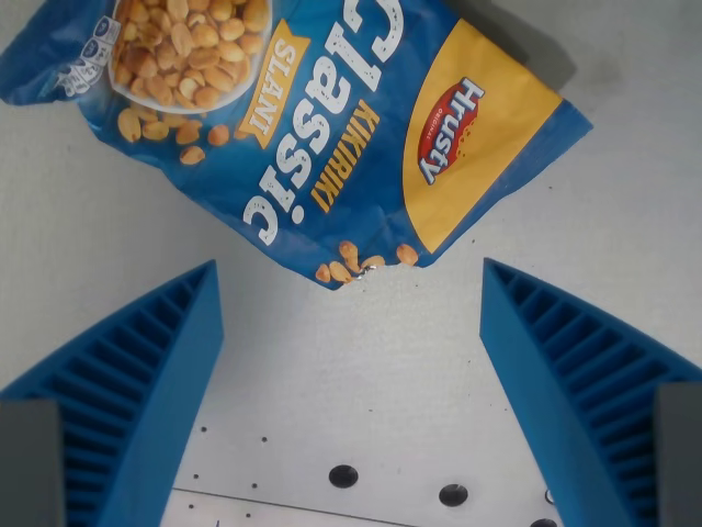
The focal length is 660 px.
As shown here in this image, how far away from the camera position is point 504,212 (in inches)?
13.31

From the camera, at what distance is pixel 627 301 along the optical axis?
359 millimetres

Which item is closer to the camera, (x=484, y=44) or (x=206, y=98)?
(x=484, y=44)

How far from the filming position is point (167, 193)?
0.332 metres

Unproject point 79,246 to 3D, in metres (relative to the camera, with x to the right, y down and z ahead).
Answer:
(-0.142, -0.012, 0.343)

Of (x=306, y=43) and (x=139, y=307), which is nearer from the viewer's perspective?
(x=139, y=307)

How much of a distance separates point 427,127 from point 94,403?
0.217 m

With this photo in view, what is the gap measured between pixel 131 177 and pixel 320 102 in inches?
4.10

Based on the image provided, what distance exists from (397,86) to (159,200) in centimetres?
13.2

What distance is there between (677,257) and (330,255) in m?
0.183

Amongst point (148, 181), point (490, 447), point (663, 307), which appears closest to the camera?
point (148, 181)

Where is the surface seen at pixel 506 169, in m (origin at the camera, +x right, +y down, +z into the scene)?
(0.066, -0.044, 0.291)

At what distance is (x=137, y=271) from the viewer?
350 millimetres

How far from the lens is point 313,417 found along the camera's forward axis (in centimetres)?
39.0

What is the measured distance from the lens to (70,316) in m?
0.360

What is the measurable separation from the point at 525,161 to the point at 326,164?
0.089 metres

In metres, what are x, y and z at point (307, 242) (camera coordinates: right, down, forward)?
(-0.023, -0.013, 0.315)

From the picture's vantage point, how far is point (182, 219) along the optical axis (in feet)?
1.108

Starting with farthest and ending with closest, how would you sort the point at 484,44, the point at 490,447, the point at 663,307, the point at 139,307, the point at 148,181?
the point at 490,447
the point at 663,307
the point at 148,181
the point at 484,44
the point at 139,307

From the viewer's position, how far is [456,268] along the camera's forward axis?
351 millimetres

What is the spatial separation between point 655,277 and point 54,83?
304mm

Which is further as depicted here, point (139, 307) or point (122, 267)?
point (122, 267)

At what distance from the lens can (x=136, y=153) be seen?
0.314m
